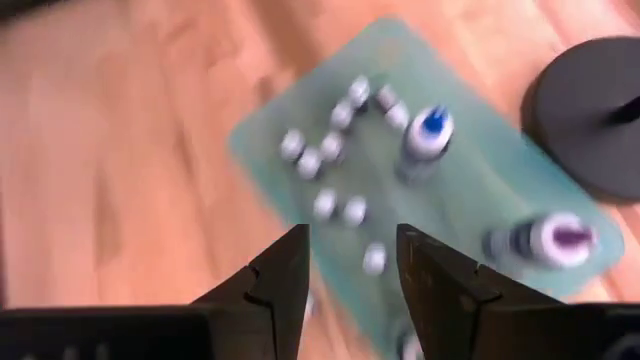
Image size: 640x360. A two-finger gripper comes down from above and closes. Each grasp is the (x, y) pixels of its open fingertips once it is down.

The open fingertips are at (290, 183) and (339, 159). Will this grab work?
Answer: No

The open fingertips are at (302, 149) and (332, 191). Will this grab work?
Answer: Yes

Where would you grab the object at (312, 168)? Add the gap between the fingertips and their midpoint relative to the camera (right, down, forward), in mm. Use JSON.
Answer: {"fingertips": [[301, 149], [328, 194]], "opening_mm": 51, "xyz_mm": [-10, -10, 306]}

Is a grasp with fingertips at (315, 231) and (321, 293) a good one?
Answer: No

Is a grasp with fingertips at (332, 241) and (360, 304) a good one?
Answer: No

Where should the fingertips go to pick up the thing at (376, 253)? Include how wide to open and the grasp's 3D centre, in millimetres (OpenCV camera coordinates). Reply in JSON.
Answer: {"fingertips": [[353, 258], [393, 258]], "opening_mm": 35, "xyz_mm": [42, 68, 287]}

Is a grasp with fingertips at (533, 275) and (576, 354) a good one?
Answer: No

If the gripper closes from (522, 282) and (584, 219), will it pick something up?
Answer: Yes

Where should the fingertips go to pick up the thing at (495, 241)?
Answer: [[527, 191], [574, 290]]

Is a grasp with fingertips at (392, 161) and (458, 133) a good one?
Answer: Yes

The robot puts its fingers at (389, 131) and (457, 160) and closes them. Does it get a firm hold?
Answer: Yes

